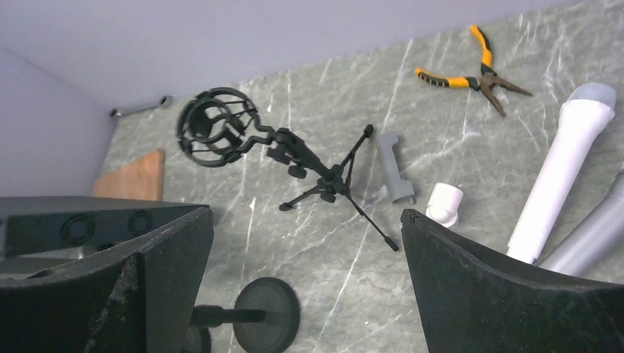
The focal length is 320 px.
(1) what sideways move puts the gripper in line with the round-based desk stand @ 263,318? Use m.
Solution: The left-right offset of the round-based desk stand @ 263,318 with respect to the end effector is 0.073 metres left.
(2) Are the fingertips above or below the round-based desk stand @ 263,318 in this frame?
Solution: In the frame, the fingertips are above the round-based desk stand @ 263,318.
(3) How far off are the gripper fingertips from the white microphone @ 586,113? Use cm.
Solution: The distance from the fingertips to the white microphone @ 586,113 is 37.8 centimetres.
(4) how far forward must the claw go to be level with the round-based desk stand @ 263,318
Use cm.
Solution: For the fingertips to be even with the round-based desk stand @ 263,318, the arm must advance 5.5 centimetres.
